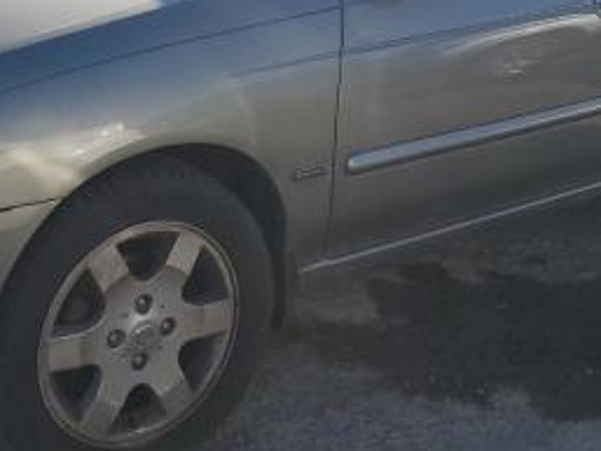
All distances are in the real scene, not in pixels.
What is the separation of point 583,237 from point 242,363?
2.04 m

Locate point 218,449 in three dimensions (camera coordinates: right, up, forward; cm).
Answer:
(-20, -53, 314)

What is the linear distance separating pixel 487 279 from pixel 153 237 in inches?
67.5

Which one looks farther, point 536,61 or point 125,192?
point 536,61

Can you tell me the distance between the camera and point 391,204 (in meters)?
3.39

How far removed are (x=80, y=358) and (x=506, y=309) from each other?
168 cm

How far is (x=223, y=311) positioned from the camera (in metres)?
3.02

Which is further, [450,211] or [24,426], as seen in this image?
[450,211]

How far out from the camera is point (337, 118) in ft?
10.3

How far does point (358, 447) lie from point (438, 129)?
2.74ft

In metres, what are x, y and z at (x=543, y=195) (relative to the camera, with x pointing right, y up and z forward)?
(0.71, 0.09, 3.89)

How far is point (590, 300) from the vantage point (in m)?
4.22

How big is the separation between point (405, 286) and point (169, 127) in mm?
1608

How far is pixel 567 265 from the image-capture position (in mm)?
4480

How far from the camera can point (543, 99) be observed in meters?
3.67

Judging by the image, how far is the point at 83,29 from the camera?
2.69 meters

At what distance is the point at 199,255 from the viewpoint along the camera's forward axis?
9.70 ft

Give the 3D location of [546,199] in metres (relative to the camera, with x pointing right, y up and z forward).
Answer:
(0.72, 0.08, 3.91)

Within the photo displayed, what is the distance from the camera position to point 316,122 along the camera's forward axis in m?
3.08

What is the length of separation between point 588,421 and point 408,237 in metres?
0.65

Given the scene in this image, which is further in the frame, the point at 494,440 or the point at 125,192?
the point at 494,440
